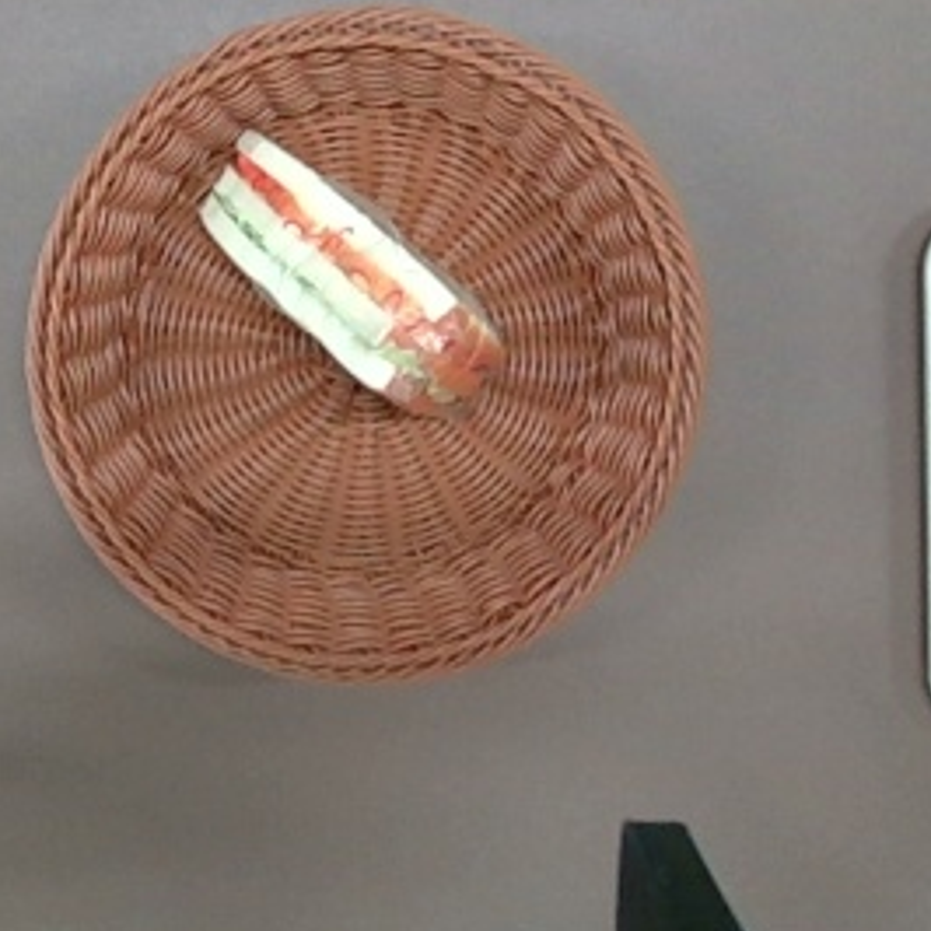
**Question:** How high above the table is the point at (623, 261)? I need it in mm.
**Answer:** Its height is 41 millimetres.

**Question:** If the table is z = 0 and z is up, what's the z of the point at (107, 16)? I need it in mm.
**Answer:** It's 0 millimetres up.

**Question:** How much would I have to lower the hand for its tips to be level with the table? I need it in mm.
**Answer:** The drop is 485 millimetres.

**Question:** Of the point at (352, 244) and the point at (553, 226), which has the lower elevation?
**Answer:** The point at (553, 226) is lower.

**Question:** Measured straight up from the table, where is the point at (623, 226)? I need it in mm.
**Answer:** Its height is 47 millimetres.

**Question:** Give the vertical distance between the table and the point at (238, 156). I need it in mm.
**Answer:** It's 39 millimetres up.

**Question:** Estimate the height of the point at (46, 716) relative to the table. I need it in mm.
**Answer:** It's 0 millimetres up.

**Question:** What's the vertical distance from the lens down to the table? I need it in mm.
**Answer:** The camera is at 640 millimetres.

